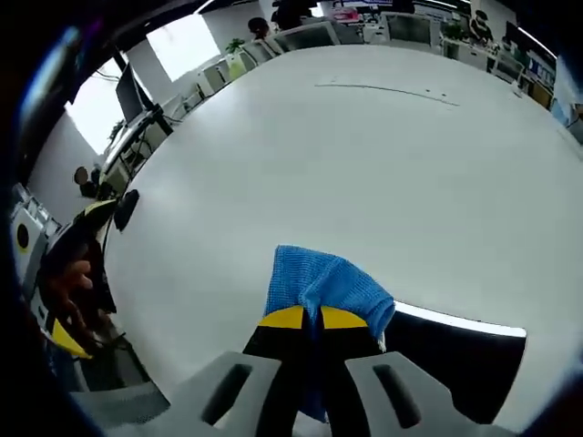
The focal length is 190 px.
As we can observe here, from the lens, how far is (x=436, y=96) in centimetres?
23.6

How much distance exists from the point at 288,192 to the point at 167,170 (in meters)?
0.327

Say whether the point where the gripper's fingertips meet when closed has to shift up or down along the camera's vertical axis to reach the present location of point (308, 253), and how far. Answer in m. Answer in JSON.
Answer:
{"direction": "up", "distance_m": 0.035}

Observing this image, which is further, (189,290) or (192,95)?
(192,95)

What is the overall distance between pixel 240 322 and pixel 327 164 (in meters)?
0.182

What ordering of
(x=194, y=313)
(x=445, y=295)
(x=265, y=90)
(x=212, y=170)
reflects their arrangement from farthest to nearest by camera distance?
(x=265, y=90) > (x=212, y=170) > (x=194, y=313) > (x=445, y=295)

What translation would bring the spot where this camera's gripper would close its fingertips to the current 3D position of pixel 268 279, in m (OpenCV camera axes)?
(-0.039, -0.007, 0.029)

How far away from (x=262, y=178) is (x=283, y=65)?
0.629m

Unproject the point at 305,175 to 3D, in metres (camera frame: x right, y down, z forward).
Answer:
(0.005, -0.051, 0.204)

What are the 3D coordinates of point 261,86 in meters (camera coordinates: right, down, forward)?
(-0.111, -0.388, 0.438)

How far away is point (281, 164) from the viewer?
0.737ft

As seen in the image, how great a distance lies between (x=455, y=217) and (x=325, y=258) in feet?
0.429

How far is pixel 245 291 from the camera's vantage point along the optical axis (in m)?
0.156

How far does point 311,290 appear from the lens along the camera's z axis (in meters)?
0.110

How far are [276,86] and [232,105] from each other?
124 mm

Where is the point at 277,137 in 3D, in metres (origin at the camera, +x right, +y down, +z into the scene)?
(-0.034, -0.125, 0.259)

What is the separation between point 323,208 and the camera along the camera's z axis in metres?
0.177

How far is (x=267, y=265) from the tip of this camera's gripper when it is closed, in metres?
0.057

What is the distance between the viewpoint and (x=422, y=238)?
137 millimetres

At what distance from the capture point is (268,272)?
160 millimetres

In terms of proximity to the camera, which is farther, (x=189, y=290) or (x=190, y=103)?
(x=190, y=103)

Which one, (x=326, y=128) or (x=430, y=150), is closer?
(x=430, y=150)

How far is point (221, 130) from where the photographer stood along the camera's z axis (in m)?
0.336

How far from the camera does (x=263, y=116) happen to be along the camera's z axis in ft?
1.019

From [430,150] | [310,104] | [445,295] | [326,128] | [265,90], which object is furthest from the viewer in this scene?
[265,90]

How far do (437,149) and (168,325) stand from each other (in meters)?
0.377

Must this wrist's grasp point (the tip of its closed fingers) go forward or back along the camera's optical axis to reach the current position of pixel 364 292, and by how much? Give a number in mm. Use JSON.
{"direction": "back", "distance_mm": 21}
